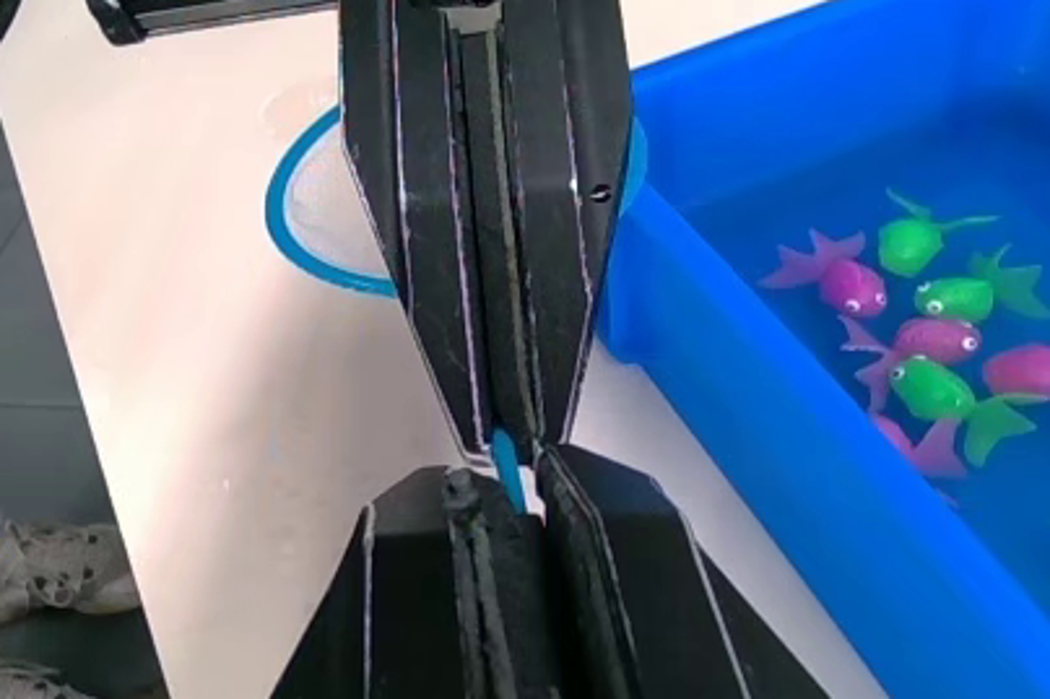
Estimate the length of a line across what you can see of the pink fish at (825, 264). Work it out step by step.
Real size ≈ 3.3 cm
Edge pixels: (778, 250), (882, 283)
Size in the image = sqrt((882 - 778)^2 + (283 - 250)^2) = 109 px
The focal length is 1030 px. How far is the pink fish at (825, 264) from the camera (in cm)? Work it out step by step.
Distance from the camera = focal length * real size / size in the image = 1030 * 3.3 / 109 = 31.2 cm
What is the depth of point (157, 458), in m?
0.363
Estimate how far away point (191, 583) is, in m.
0.324
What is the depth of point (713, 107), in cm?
31.3
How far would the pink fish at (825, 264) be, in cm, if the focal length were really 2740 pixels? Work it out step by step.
Distance from the camera = focal length * real size / size in the image = 2740 * 3.3 / 109 = 83.0 cm
